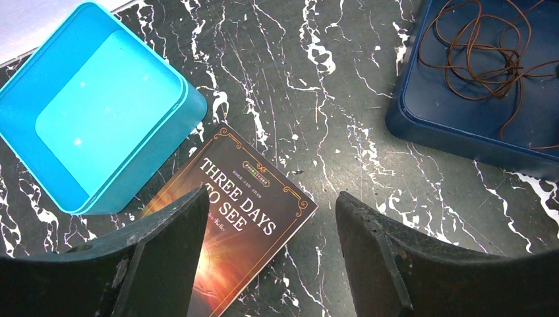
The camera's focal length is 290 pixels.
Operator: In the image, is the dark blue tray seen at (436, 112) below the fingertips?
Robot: No.
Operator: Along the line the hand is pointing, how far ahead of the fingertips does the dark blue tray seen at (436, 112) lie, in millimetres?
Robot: 146 millimetres ahead.
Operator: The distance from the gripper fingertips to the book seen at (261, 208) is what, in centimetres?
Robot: Close to 15.2 centimetres.
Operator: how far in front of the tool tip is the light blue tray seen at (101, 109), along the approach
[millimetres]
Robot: 201 millimetres in the pointing direction.
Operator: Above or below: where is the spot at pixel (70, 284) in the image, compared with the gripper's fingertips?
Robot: The spot at pixel (70, 284) appears below the gripper's fingertips in the image.
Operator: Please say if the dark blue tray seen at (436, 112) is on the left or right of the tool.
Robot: I'd say right.
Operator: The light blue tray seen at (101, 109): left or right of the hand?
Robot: Easy: left.
